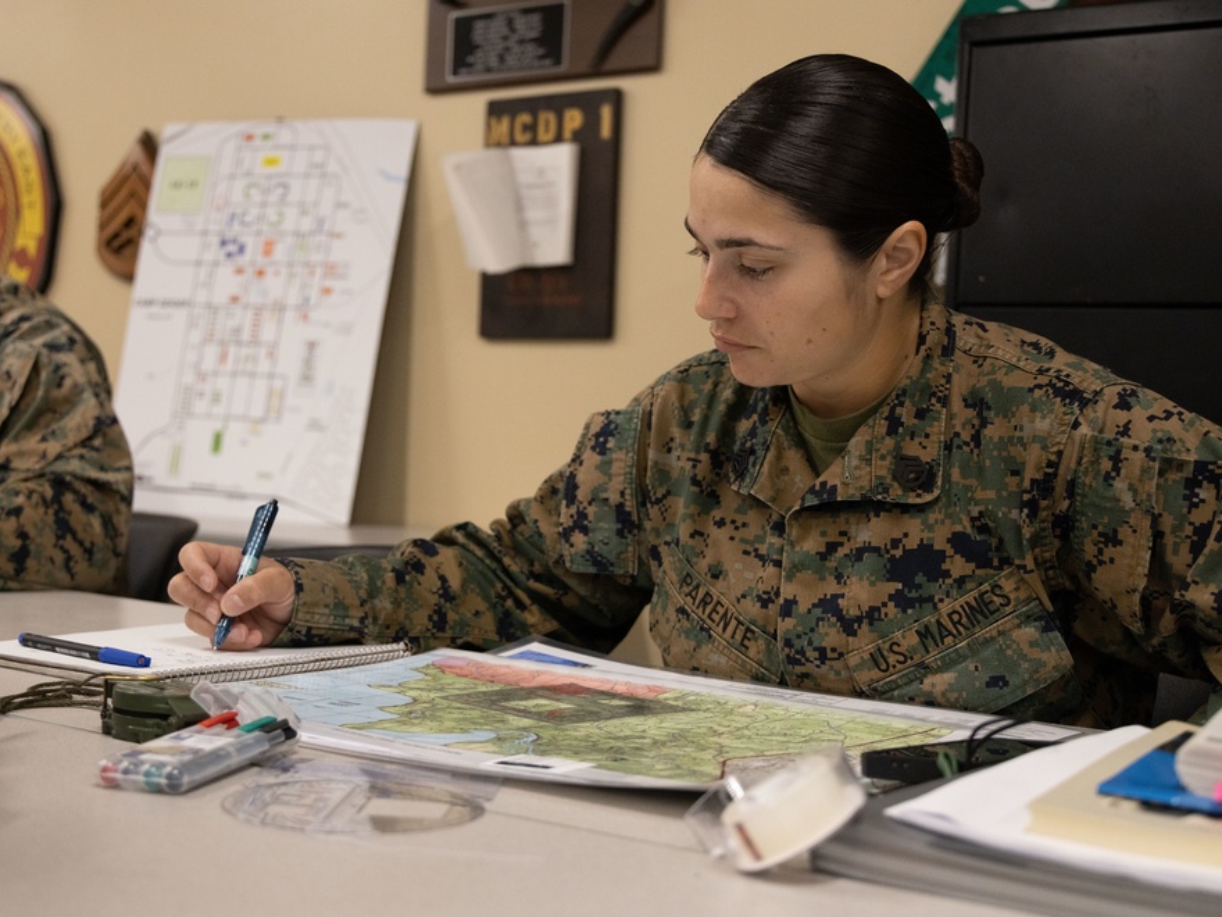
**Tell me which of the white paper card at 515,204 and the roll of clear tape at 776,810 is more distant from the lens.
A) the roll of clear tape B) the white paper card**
B)

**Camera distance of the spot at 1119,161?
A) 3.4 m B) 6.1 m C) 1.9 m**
C)

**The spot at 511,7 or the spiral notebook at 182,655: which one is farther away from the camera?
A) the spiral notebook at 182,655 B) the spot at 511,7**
B)

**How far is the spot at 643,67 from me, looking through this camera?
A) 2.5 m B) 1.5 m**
A)

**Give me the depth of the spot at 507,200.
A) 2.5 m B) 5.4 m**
A)

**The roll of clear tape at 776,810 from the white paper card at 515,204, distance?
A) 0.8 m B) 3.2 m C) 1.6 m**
C)

